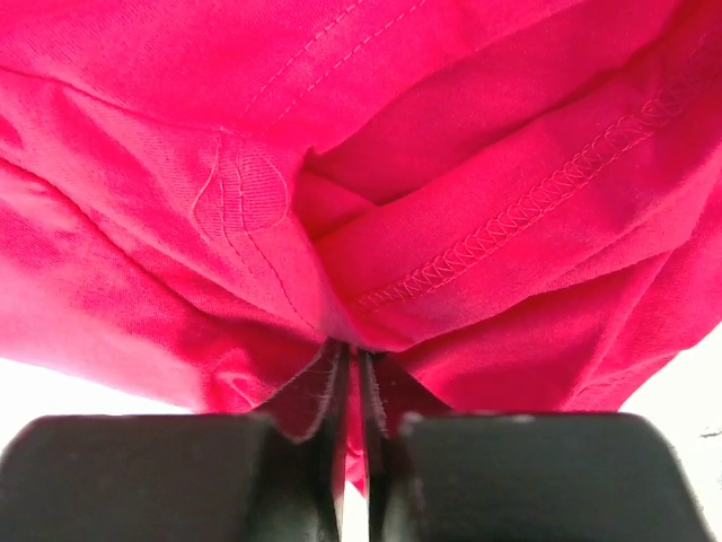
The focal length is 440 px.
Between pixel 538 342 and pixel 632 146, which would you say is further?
pixel 538 342

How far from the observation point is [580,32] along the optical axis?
0.317 feet

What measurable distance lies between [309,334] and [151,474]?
10.4 centimetres

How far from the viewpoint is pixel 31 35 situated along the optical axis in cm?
9.1

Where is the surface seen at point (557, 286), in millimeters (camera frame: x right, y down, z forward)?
(55, 4, 122)

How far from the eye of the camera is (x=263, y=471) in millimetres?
39

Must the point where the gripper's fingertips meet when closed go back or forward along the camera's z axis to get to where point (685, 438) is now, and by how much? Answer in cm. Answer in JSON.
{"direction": "forward", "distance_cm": 4.3}

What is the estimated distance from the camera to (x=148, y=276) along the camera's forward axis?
12.8cm

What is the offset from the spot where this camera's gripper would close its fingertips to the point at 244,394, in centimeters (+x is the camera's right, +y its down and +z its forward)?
(-3.4, 1.8, -0.9)

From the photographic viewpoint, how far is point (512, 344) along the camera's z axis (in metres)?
0.138

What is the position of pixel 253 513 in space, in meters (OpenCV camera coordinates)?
(-0.009, 0.020, 0.037)

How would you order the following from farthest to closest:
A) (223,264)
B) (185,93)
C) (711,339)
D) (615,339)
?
1. (711,339)
2. (615,339)
3. (223,264)
4. (185,93)

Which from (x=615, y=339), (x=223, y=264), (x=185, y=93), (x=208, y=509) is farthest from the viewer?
(x=615, y=339)

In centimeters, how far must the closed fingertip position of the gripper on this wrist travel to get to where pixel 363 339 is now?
2.6

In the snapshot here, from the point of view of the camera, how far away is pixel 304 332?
135 millimetres

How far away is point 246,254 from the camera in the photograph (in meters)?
0.116

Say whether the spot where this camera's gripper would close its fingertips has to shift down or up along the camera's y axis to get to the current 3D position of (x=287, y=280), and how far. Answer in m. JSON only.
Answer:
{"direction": "up", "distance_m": 0.018}

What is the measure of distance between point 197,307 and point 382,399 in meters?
0.073

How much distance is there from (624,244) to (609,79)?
4.1 cm

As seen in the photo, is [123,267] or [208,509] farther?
[123,267]

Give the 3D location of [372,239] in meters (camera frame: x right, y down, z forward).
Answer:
(0.004, -0.009, 0.118)

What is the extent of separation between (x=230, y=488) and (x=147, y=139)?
9.2cm

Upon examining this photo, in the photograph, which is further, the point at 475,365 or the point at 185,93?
the point at 475,365

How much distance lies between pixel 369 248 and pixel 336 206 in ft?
0.047

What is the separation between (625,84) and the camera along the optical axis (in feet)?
0.333

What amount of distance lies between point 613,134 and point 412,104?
0.048m

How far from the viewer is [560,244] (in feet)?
0.370
